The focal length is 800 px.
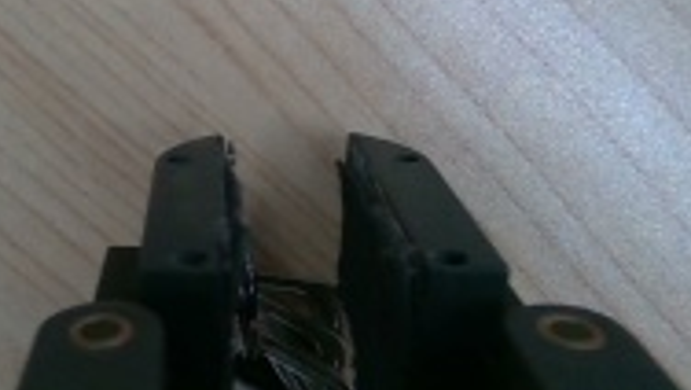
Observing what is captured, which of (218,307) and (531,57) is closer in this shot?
(218,307)

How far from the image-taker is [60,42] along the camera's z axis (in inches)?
4.31

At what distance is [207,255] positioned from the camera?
2.85 inches

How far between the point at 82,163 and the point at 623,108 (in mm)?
76

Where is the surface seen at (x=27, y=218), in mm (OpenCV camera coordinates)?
(-47, 4, 113)

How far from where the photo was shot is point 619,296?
120 mm

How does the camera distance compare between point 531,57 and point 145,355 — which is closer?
point 145,355

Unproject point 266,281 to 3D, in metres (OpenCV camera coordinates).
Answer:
(-0.010, 0.010, 0.098)

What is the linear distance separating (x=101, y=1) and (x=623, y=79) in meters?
0.073

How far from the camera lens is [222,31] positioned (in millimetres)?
111

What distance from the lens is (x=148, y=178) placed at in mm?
113

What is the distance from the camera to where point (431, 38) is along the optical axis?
113 mm

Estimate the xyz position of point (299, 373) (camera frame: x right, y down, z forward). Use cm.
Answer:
(-0.5, 2.0, 9.0)

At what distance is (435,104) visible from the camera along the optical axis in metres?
0.115

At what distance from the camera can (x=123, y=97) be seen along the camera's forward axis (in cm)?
11.1

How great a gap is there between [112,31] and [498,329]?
0.068 m

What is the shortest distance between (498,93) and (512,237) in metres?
0.020

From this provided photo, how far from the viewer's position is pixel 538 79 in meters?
0.115

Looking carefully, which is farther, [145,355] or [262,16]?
[262,16]

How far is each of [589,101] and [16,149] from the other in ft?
0.267
